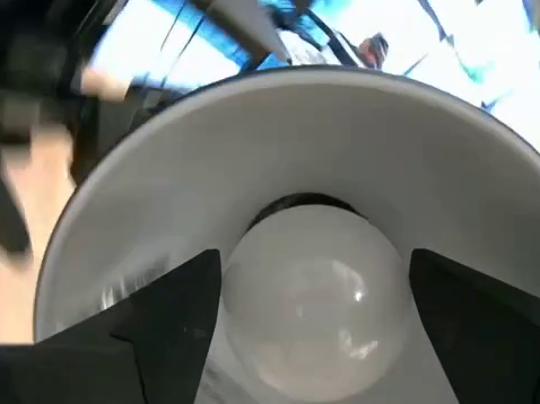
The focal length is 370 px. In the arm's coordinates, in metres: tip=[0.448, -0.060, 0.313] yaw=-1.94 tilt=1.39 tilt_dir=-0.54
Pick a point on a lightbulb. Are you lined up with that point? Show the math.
Lightbulb: pixel (312, 292)
Spot straight below the gripper: (319, 264)
Offset right in the image ≈ 0.000 m
Offset up in the image ≈ -0.010 m
Image right, in the arm's axes = (cos(yaw), sin(yaw)) = (cos(-1.94), sin(-1.94)) = (-0.361, -0.933)
Image up, in the arm's axes = (-sin(yaw), cos(yaw)) = (0.933, -0.361)
Move = offset right × image right + offset up × image up = 0.000 × (-0.361, -0.933) + (-0.010) × (0.933, -0.361) = (-0.009, 0.004) m
New position = tip + move = (0.448, -0.060) + (-0.009, 0.004) = (0.439, -0.056) m
Length of the move = √((-0.009)² + 0.004²) = 0.010 m
Lined up (within 0.02 m)? 0.010 < 0.02, so yes
